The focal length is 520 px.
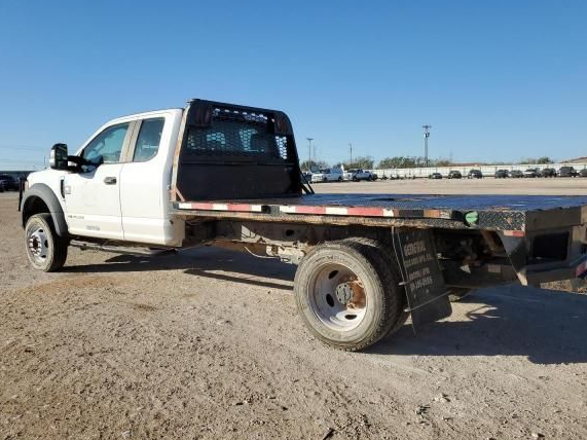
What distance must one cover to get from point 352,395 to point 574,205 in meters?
2.25

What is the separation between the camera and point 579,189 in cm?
2899

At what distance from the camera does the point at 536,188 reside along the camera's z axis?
31.4 metres

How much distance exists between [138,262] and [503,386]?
21.2 ft

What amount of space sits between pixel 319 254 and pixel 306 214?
0.36 m

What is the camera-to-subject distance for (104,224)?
22.3 feet

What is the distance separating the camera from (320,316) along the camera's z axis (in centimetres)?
447

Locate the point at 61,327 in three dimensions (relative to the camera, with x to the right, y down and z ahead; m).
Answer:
(-2.19, 1.01, 4.90)

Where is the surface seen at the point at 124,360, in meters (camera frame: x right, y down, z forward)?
(-1.31, 1.09, 4.04)

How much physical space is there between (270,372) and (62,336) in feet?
6.75

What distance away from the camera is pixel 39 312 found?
5.45 metres

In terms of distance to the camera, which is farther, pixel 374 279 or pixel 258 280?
pixel 258 280

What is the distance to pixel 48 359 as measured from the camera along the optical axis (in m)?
4.05

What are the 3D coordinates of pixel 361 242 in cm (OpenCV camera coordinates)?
(56, 18, 425)

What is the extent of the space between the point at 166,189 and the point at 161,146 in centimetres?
53

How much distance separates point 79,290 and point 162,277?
121 cm

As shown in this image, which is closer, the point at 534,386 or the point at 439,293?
the point at 534,386

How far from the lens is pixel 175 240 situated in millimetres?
6004

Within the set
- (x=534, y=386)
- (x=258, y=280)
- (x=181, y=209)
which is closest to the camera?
(x=534, y=386)

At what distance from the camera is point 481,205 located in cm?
417

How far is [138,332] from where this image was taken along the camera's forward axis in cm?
475

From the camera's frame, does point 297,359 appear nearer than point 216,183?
Yes

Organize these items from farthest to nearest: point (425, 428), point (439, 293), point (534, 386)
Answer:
point (439, 293), point (534, 386), point (425, 428)
